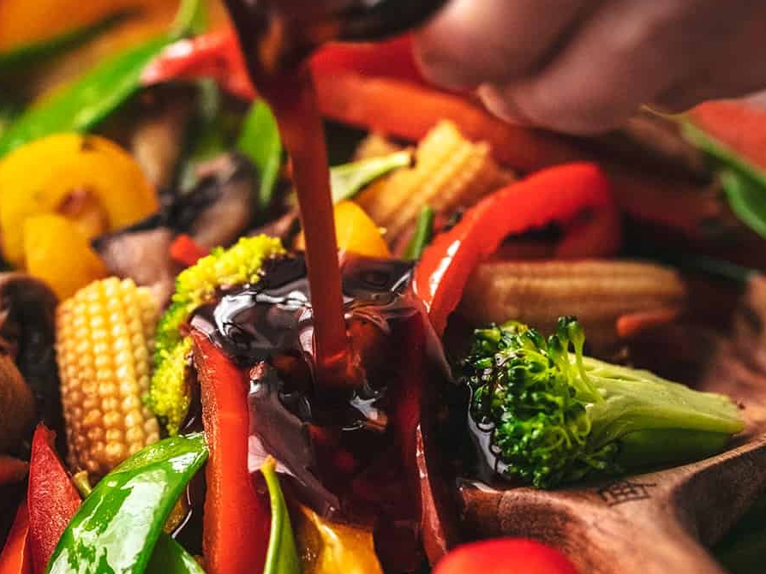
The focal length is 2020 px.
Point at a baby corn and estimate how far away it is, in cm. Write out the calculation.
Position in the image: (571, 293)
Endpoints: (464, 293), (684, 293)
Apparent size = 684 - 464 = 220 px
Real size: about 3.8 cm
Depth = focal length * real size / apparent size = 2020 * 3.8 / 220 = 34.9 cm
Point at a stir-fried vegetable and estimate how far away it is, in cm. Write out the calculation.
Position in the image: (580, 410)
Endpoints: (469, 389), (740, 429)
Apparent size = sqrt((740 - 469)^2 + (429 - 389)^2) = 274 px
Real size: about 4.3 cm
Depth = focal length * real size / apparent size = 2020 * 4.3 / 274 = 31.7 cm
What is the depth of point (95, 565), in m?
0.309
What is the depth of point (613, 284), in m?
0.359
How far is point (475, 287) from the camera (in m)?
0.341
